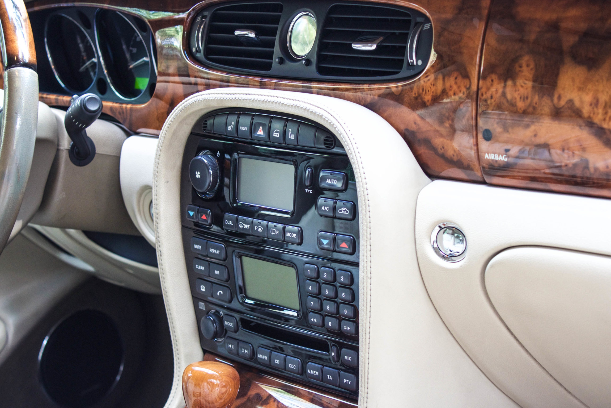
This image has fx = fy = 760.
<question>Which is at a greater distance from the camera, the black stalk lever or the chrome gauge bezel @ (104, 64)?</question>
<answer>The chrome gauge bezel lies farther out.</answer>
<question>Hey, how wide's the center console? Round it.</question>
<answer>I'd estimate 0.19 meters.</answer>
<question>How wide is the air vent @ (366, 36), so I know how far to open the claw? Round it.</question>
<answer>Roughly 0.10 meters.</answer>
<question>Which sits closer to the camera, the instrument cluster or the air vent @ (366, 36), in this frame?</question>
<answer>That's the air vent.</answer>
